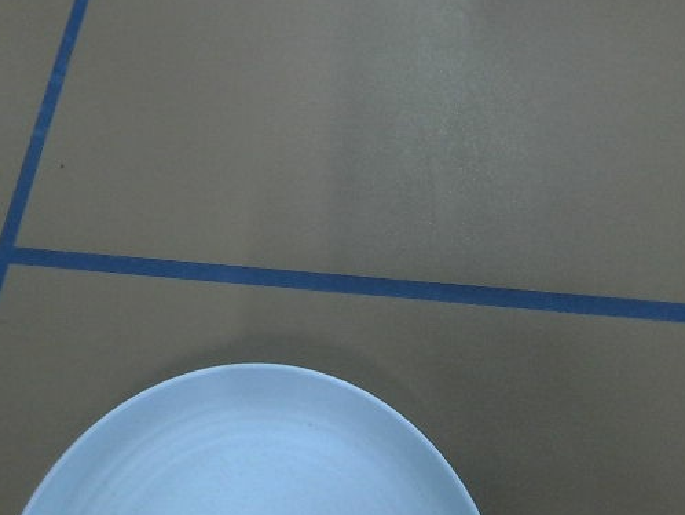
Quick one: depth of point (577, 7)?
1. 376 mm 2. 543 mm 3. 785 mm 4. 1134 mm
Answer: 1. 376 mm
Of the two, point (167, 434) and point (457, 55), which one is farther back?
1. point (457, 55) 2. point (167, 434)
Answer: 1. point (457, 55)
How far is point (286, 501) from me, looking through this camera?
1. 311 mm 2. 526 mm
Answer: 1. 311 mm
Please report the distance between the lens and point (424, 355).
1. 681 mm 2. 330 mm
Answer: 2. 330 mm
